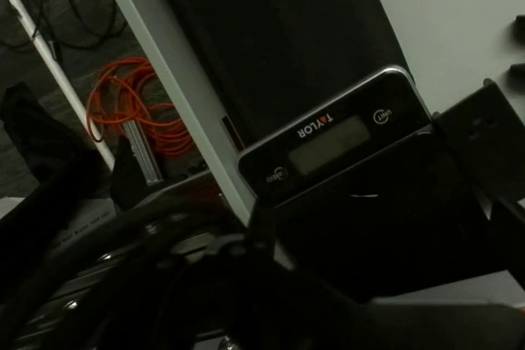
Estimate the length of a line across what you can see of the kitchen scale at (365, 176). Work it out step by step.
Physical size ≈ 19.9 cm
Opposite edges: (293, 257), (520, 121)
Apparent size = √((520 − 293)² + (257 − 121)²) = 265 px
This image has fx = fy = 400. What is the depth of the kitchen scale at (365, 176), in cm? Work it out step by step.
Depth = focal length × physical size ÷ apparent size = 400 × 19.9 ÷ 265 = 30.0 cm
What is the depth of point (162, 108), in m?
1.24
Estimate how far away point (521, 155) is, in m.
0.27
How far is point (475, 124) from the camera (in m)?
0.27
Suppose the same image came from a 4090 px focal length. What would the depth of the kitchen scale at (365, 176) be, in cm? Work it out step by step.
Depth = focal length × physical size ÷ apparent size = 4090 × 19.9 ÷ 265 = 307.1 cm
